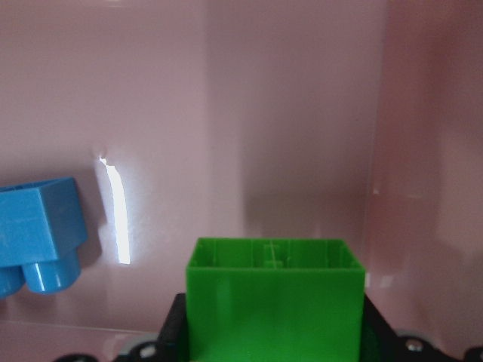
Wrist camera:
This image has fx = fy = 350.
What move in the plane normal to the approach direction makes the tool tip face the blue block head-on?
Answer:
11.0 cm to the left, 3.6 cm up
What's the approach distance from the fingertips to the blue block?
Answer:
1.4 cm
